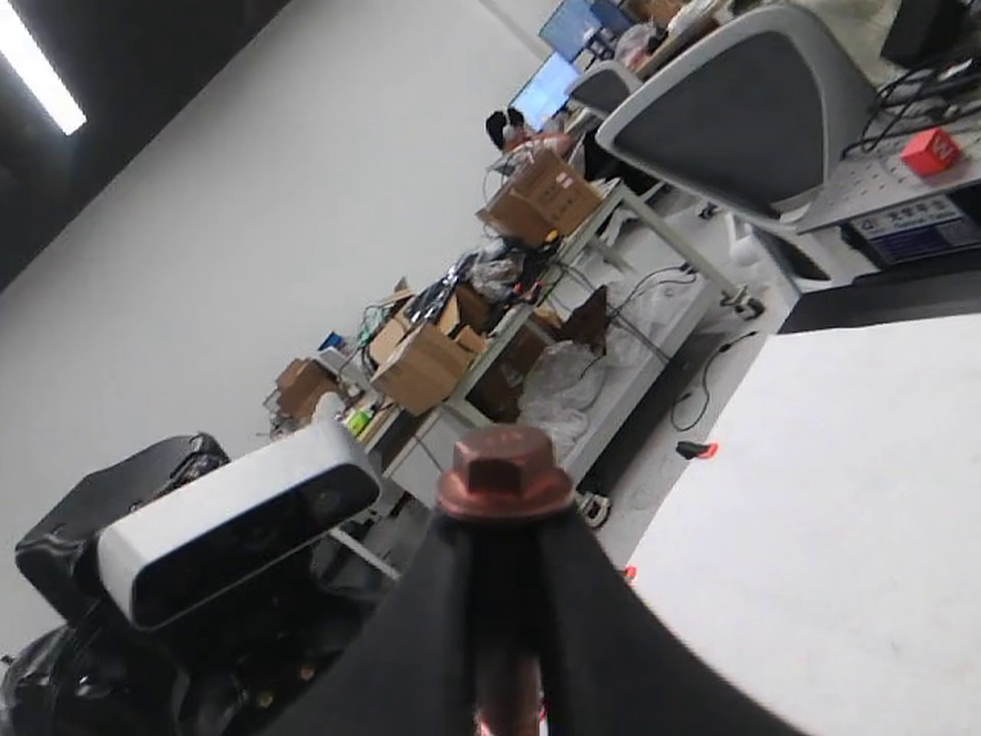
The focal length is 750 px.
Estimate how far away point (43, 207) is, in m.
3.44
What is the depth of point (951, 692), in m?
0.42
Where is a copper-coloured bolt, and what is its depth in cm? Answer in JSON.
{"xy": [506, 476], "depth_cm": 10.2}
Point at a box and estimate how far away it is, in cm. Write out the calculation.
Location: (420, 374)
Edge pixels: (399, 402), (447, 338)
Size in pixels = √((447 − 399)² + (402 − 338)²) = 80 px
Real size ≈ 24.8 cm
Depth = focal length × real size / size in pixels = 750 × 24.8 / 80 = 232.5 cm
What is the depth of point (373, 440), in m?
2.51
